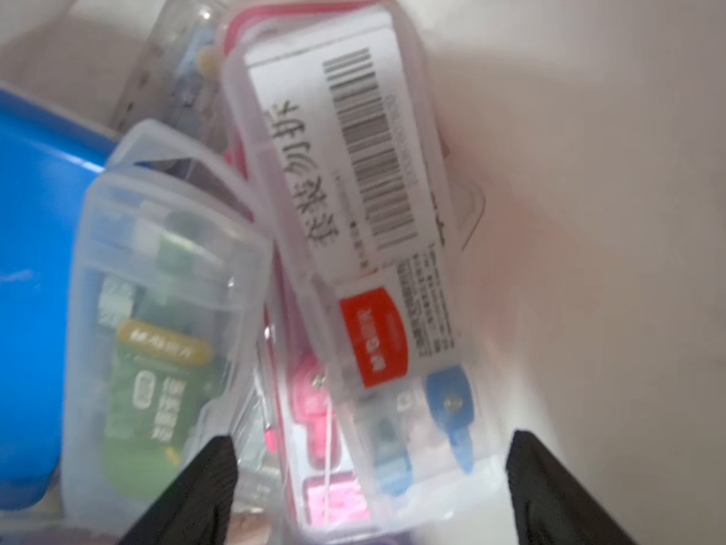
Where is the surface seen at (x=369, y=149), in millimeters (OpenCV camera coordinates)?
(2, -31, 103)

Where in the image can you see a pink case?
[325, 476]

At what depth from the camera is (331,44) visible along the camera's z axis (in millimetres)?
95

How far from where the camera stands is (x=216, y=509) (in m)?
0.092

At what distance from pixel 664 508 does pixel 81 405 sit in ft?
0.694

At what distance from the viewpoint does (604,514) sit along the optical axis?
74 mm

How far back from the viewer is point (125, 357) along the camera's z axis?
0.372 ft

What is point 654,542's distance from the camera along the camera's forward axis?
0.165 m

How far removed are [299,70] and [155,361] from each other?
0.279 feet

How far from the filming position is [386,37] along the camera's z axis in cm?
9.6

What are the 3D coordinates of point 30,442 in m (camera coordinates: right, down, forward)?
(-0.111, 0.052, 0.135)

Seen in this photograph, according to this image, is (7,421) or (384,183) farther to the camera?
(7,421)

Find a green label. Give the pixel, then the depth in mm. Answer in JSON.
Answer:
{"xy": [156, 330], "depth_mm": 112}

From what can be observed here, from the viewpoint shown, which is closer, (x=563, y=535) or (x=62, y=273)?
(x=563, y=535)

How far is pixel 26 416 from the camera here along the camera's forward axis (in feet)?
0.428

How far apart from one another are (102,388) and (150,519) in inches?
2.28

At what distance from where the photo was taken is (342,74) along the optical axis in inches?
3.83

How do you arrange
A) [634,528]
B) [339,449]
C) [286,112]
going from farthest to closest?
[634,528] → [339,449] → [286,112]
